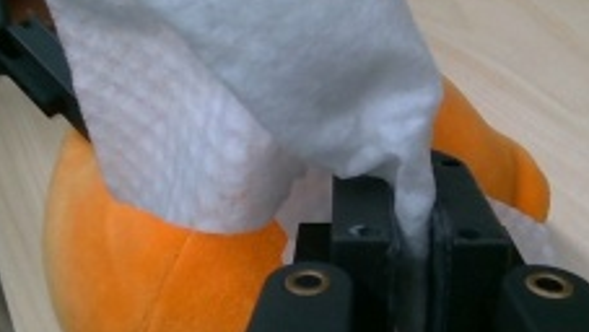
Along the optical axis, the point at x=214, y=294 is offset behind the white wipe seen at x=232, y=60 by 4 cm.
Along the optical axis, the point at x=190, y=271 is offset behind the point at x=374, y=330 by 4 cm.
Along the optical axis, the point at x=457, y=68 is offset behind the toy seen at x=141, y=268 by 13 cm.
